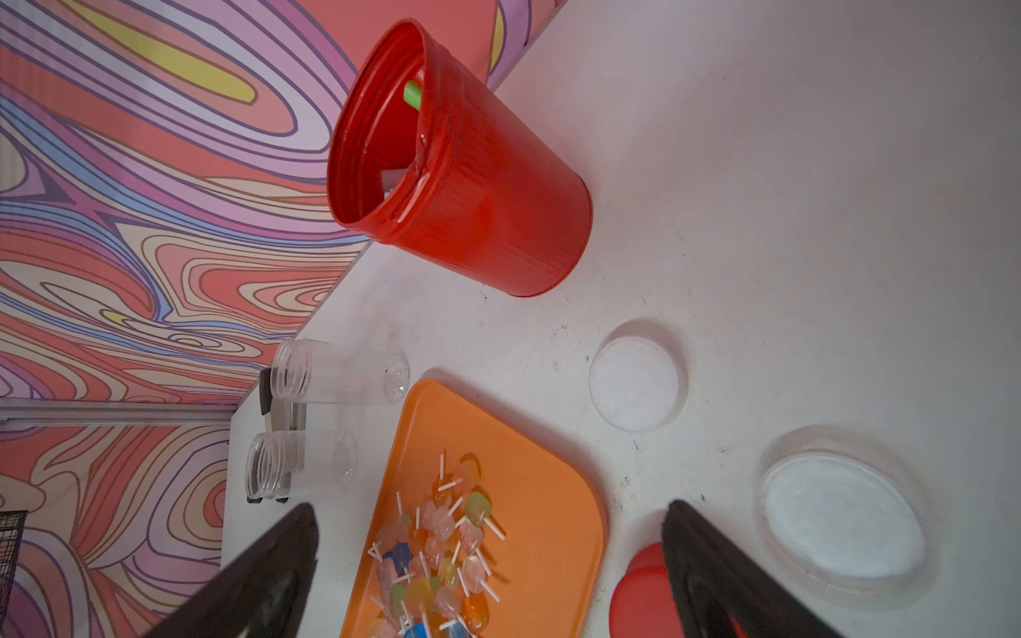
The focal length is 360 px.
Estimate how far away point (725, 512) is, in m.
0.185
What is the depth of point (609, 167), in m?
0.271
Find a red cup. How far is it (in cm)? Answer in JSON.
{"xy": [487, 207], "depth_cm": 20.4}
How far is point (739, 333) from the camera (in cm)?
19.5
